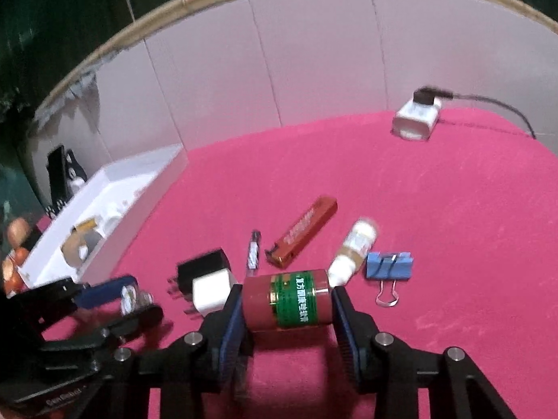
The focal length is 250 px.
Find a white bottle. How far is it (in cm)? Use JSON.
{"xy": [354, 255], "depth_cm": 16.4}
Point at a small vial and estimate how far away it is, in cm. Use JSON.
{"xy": [254, 253], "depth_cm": 19.9}
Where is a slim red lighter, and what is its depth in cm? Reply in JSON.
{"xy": [303, 232], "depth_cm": 19.8}
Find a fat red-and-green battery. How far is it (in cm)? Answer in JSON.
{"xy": [287, 301], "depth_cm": 10.1}
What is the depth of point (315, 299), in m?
0.100
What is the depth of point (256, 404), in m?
0.119
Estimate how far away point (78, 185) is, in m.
0.419
